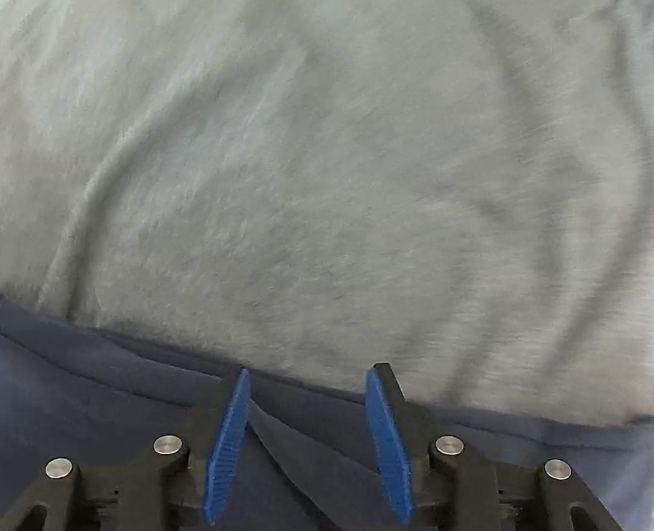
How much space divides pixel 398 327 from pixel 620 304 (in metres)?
0.157

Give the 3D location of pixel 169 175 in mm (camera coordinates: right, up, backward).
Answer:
(-89, 52, -198)

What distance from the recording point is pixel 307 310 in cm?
18.5

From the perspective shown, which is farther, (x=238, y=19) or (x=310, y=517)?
(x=238, y=19)

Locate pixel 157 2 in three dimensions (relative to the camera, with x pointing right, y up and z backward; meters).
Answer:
(-0.139, 0.223, -0.239)

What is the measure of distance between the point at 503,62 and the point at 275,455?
11.88 inches

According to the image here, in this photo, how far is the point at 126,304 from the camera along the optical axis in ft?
0.584

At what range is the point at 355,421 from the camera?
0.163 m

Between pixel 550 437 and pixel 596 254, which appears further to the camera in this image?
pixel 596 254

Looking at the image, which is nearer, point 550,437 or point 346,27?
point 550,437

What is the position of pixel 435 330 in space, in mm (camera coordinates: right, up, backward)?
(55, -32, -185)

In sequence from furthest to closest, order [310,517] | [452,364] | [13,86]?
1. [13,86]
2. [452,364]
3. [310,517]

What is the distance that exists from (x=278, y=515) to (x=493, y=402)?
12.2cm

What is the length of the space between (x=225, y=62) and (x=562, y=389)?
29.5 centimetres

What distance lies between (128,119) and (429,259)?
7.97 inches

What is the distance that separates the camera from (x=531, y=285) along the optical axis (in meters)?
0.193

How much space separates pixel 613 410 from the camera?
6.99 inches

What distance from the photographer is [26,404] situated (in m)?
0.147

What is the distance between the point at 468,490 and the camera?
0.062m

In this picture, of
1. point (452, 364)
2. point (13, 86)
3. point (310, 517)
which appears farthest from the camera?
point (13, 86)

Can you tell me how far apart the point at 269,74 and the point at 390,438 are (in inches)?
8.70

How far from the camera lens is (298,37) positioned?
233 millimetres

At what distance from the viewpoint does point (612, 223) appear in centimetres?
20.3
